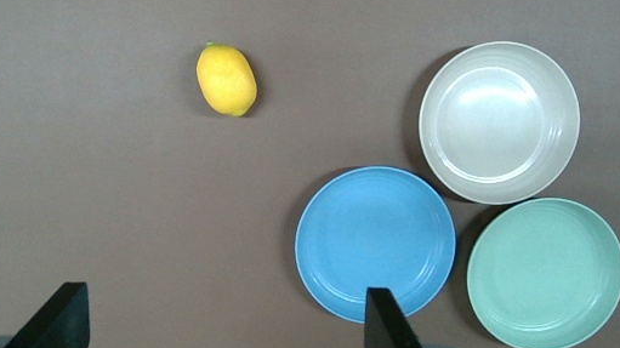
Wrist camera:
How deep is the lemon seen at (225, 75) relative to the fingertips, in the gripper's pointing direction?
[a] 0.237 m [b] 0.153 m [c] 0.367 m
c
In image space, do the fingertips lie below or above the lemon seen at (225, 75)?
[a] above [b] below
b
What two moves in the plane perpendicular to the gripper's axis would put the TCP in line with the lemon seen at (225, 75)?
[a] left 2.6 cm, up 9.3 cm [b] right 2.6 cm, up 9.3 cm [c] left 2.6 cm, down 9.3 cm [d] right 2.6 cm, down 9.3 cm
a
